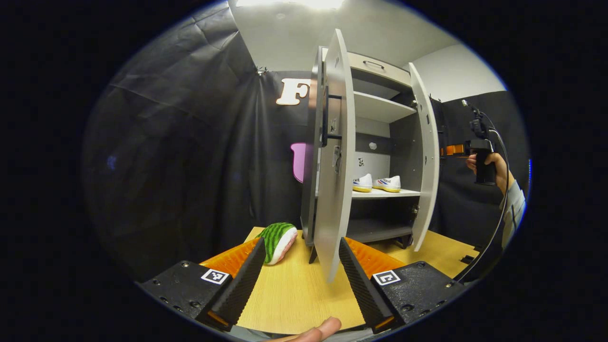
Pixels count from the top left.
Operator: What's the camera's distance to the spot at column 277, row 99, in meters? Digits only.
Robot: 0.946
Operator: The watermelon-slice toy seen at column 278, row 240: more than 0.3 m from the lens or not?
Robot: yes
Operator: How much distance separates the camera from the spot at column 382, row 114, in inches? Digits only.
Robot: 25.4
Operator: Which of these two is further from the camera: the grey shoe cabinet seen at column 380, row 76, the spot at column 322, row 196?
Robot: grey shoe cabinet seen at column 380, row 76
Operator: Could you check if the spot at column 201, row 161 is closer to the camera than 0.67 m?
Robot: yes
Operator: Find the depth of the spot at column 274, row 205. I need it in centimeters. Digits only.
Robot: 97.2
